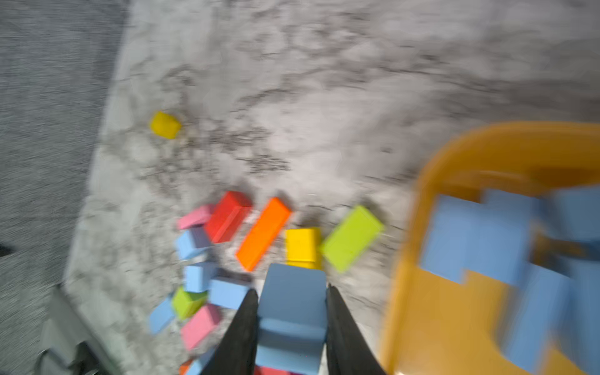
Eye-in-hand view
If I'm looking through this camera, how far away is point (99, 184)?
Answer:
497 millimetres
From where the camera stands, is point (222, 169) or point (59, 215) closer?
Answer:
point (222, 169)
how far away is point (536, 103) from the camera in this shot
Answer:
169 millimetres
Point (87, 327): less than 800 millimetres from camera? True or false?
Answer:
true
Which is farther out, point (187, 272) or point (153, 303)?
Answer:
point (153, 303)
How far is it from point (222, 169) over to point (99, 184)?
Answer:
395 millimetres
